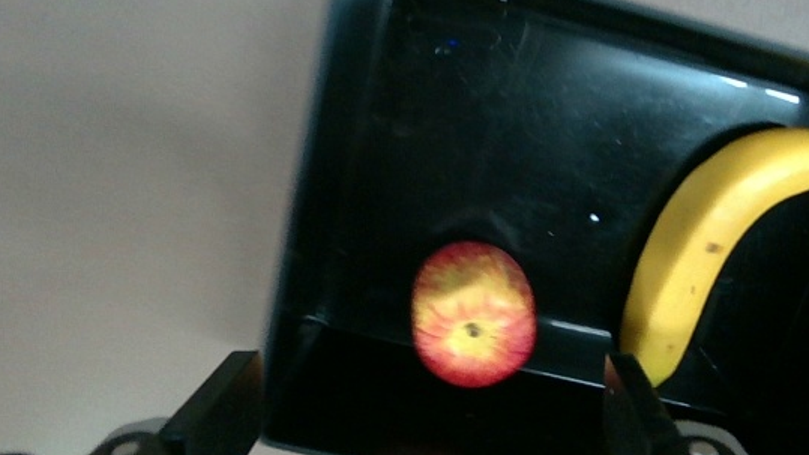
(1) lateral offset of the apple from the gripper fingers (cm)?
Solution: 1.2 cm right
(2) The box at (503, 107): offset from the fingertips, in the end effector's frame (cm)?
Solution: 2.9 cm right, 8.0 cm up, 18.4 cm forward
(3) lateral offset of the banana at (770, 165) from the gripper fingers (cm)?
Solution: 17.2 cm right
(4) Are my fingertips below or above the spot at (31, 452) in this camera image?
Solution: above
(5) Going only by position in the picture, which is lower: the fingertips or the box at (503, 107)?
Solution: the fingertips
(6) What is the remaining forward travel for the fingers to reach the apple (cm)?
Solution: 13.2 cm
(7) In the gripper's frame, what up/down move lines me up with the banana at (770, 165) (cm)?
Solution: 4.9 cm up
